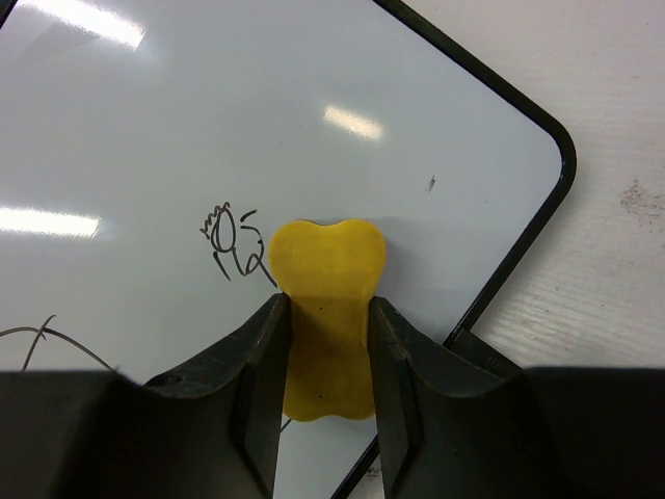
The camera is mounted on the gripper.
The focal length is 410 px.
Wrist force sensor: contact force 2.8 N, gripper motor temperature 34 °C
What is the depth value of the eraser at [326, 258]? Around 13 cm.
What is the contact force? 2.8 N
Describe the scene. A dark gripper holds a yellow, bone-shaped object over a glossy white board with a black rounded border. The board has some dark scribbles and reflects bright lights. It rests on a pale surface with a faint grain.
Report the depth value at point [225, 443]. 6 cm.
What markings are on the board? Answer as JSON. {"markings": "thin dark hand-drawn lines and loops"}
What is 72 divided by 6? 12
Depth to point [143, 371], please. Maybe 17 cm.
